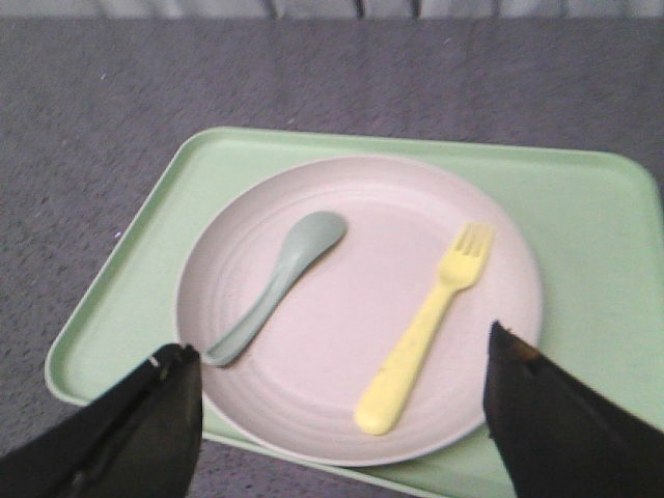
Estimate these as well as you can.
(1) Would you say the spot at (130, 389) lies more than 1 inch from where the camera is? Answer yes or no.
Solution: Yes.
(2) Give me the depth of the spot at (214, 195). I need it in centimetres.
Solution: Roughly 42.9 centimetres.
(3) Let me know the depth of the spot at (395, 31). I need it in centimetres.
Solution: Roughly 56.2 centimetres.
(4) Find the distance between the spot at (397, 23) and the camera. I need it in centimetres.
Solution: Roughly 57.2 centimetres.
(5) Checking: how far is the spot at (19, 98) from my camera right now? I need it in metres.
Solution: Roughly 0.579 metres.
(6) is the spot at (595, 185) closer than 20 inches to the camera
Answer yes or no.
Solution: Yes.
